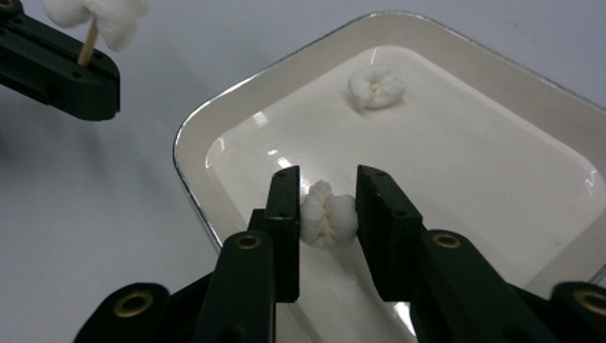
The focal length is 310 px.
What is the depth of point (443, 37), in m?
0.160
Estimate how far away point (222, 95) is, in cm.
15.4
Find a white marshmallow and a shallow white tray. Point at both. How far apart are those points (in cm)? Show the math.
White marshmallow: at (375, 85), depth ≈ 14.9 cm
Shallow white tray: at (486, 145), depth ≈ 13.7 cm
Gap in the image plane ≈ 5.6 cm
Depth gap = 14.9 - 13.7 = 1.2 cm
Total distance = √(gap in the image plane² + depth gap²) = √(5.6² + 1.2²) = 5.7 cm
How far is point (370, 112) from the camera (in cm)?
15.7
